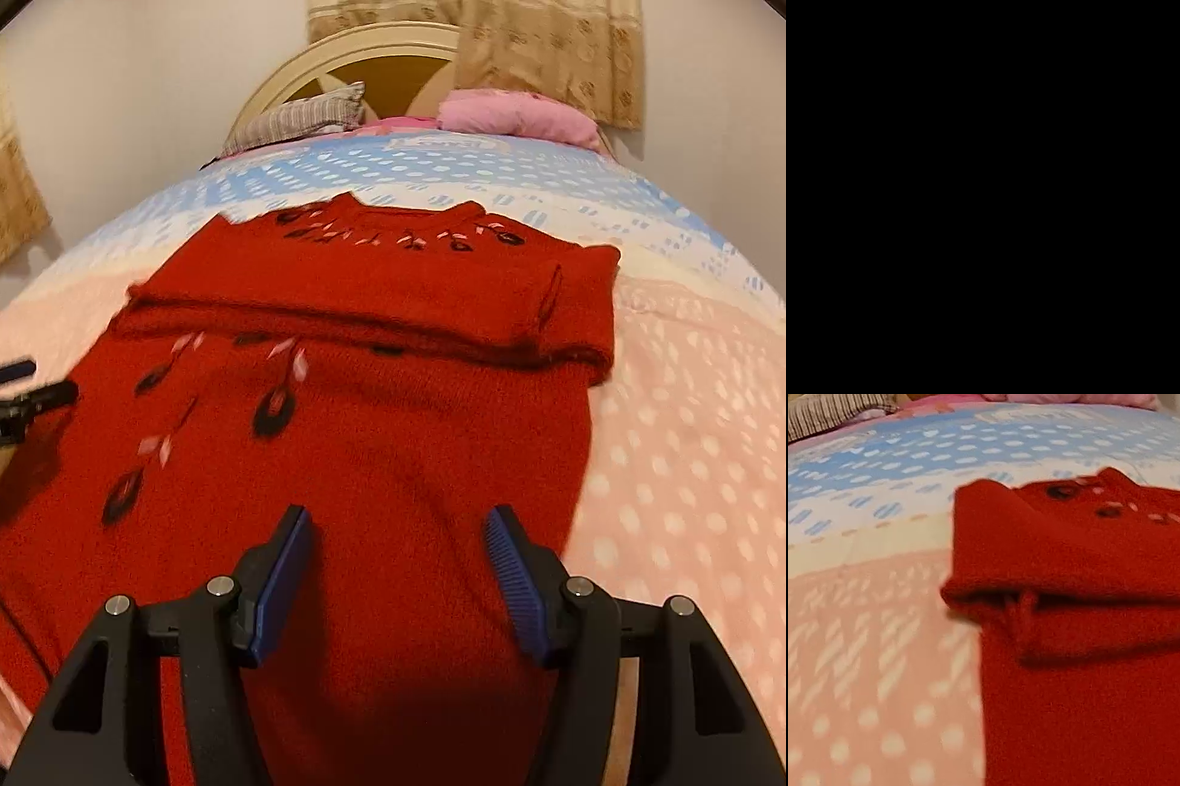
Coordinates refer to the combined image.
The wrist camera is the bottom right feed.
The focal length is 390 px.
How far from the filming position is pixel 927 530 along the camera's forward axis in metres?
0.31

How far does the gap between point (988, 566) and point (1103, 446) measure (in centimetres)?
47.8

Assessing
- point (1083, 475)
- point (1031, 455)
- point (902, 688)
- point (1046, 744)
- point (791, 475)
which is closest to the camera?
point (1046, 744)

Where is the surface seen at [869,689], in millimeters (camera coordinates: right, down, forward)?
(-53, 44, 168)

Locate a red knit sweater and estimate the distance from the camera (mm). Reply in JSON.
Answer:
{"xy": [1173, 738], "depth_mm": 122}

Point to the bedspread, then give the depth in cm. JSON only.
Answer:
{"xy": [798, 700], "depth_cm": 16.9}

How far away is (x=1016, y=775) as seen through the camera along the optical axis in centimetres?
11.9

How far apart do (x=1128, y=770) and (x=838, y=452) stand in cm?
87.5

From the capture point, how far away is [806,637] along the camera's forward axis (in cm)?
21.2

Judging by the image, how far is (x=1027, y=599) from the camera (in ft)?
0.60

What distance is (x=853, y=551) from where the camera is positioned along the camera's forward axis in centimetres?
30.2

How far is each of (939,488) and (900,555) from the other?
149mm

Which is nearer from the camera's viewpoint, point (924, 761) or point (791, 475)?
point (924, 761)

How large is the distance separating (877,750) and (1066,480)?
1.012ft

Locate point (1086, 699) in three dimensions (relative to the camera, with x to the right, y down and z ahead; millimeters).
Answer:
(41, 42, 143)

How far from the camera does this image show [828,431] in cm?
134.2

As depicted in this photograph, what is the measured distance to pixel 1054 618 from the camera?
7.19 inches

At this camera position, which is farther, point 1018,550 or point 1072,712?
point 1018,550

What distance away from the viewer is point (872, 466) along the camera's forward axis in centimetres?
57.8
